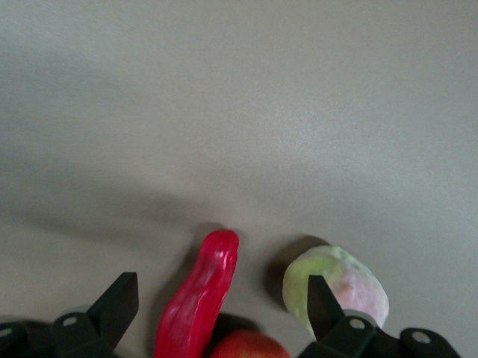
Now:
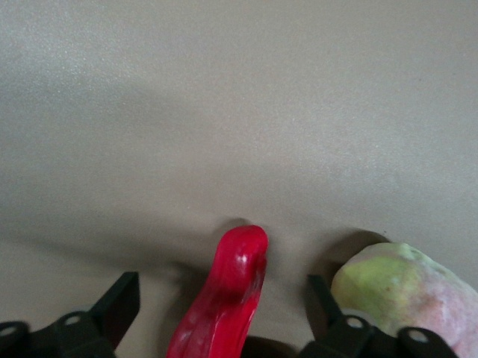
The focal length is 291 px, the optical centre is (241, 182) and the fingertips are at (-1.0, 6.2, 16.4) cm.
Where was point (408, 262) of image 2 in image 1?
[336, 261]
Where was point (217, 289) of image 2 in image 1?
[200, 277]
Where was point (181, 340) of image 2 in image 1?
[171, 313]
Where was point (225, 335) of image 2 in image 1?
[204, 310]
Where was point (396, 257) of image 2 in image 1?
[328, 257]
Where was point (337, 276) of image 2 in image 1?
[288, 269]
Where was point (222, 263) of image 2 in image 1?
[204, 257]
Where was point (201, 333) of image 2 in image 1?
[187, 308]
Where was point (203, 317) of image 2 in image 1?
[189, 296]
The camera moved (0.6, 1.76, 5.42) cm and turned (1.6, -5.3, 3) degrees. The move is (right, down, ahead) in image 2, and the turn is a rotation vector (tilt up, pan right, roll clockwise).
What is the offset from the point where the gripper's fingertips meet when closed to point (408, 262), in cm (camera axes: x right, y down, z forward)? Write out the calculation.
In image 1: (336, 261)
Lens distortion: small
Without the rotation = (336, 261) rotated by (-1.6, 5.3, -3) degrees = (372, 267)
Parallax in x = 372 - 408 = -36 px
Pixels from centre = 372 - 241 = 131 px
Depth = (focal length * move right - pixels from centre * move ahead) / parallax = (291 * 0.6 - 131 * 5.42) / (-36) = (174.6 - 710.02) / (-36) = -535.42 / (-36) = 14.9 cm
Right of the camera: about 8.7 cm
Down from the camera: about 4.2 cm
From the fingertips = (right, down, depth) - fingertips = (8.7, 4.2, 14.9) - (-1.0, 6.2, 16.4) = (9.7, -2.0, -1.5) cm
Would closing now pinch that exact spot? no
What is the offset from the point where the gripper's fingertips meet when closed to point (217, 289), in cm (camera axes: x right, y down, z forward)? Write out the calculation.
In image 1: (200, 277)
Lens distortion: small
Without the rotation = (200, 277) rotated by (-1.6, 5.3, -3) degrees = (232, 287)
Parallax in x = 232 - 217 = 15 px
Pixels from centre = 232 - 241 = -9 px
Depth = (focal length * move right - pixels from centre * move ahead) / parallax = (291 * 0.6 - (-9) * 5.42) / 15 = (174.6 - (-48.78)) / 15 = 223.38 / 15 = 14.9 cm
Right of the camera = (x - centre x) * depth / focal length = (217 - 241) * 14.9 / 291 = -1.2 cm
Down from the camera = (y - centre y) * depth / focal length = (289 - 182) * 14.9 / 291 = 5.5 cm
From the fingertips = (right, down, depth) - fingertips = (-1.2, 5.5, 14.9) - (-1.0, 6.2, 16.4) = (-0.2, -0.7, -1.5) cm
Would closing now pinch that exact spot? yes
